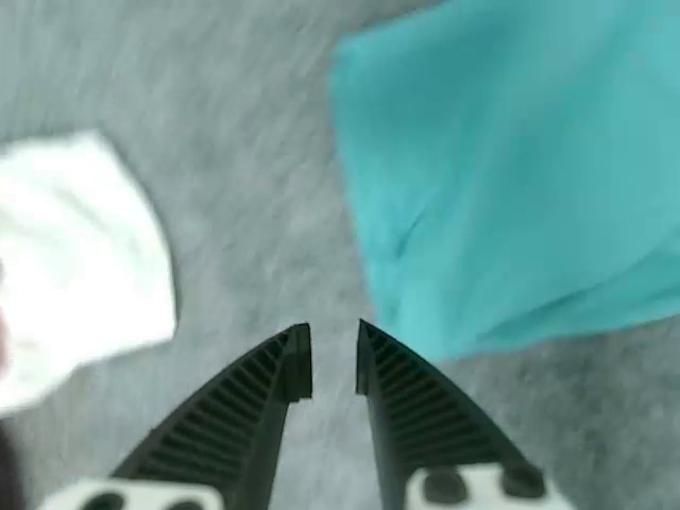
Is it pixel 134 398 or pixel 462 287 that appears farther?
pixel 134 398

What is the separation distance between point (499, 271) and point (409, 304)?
0.043 metres

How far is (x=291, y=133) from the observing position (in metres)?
0.215

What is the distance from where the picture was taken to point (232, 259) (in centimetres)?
22.5

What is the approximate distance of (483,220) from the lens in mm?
214

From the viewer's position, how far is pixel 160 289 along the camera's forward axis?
0.222 m

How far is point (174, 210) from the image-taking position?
223 millimetres

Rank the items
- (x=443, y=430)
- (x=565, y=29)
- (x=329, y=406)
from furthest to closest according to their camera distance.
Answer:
(x=329, y=406) → (x=565, y=29) → (x=443, y=430)

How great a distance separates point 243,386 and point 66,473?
211 mm

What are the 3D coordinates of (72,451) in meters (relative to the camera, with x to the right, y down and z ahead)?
(-0.138, 0.101, 0.249)

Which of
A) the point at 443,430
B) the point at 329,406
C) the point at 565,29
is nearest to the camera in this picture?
the point at 443,430

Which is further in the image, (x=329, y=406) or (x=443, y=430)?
(x=329, y=406)

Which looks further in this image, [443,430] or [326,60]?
[326,60]

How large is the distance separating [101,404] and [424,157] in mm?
200

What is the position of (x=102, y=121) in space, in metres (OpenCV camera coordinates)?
(-0.107, -0.061, 0.219)

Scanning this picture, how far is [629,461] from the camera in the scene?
0.227m

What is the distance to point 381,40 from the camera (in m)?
0.204

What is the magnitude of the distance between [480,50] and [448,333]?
12.4 cm

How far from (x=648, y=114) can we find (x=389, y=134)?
4.27 inches

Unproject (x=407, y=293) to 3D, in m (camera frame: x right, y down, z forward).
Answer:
(0.032, 0.018, 0.222)

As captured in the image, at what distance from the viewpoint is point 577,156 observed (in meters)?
0.207

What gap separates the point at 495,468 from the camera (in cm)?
7.8

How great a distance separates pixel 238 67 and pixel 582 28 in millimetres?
146
